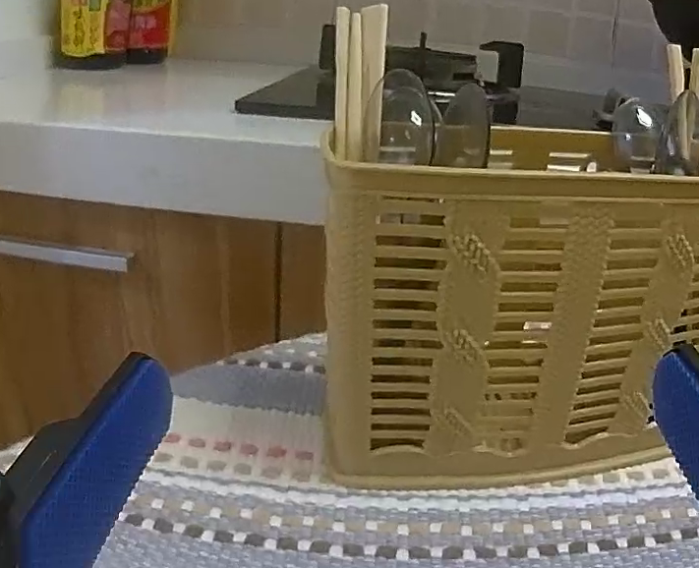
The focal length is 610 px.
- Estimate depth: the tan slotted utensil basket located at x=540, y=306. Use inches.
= 8.6
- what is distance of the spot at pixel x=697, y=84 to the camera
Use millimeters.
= 254
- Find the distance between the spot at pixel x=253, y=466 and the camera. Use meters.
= 0.266
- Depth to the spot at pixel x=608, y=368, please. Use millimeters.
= 235
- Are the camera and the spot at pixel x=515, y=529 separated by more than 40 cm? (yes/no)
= No
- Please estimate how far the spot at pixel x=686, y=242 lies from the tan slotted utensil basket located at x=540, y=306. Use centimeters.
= 6.5
